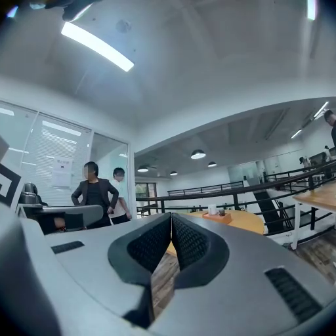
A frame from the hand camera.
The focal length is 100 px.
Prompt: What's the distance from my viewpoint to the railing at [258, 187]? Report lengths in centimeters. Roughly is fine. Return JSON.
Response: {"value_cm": 104}

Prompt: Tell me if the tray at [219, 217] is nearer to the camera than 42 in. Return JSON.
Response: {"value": true}

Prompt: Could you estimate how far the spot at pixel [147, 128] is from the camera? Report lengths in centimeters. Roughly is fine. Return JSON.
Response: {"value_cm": 235}

